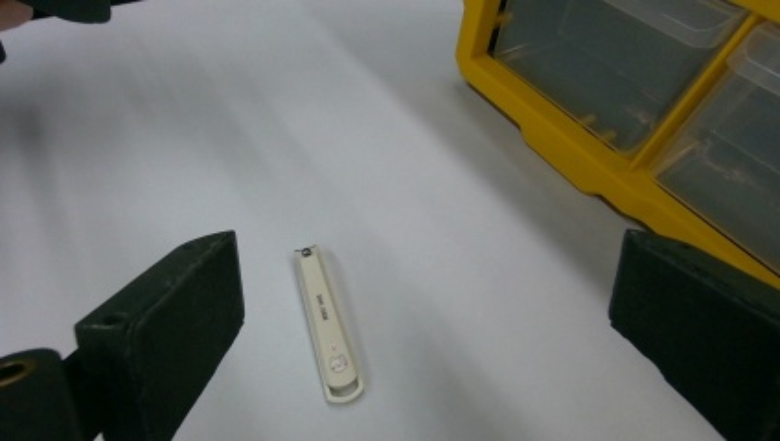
Assuming the axes x right, y down, z forward, what is the location of the white nail clipper in cm relative to the camera?
=> (-1.8, 6.3, 15.5)
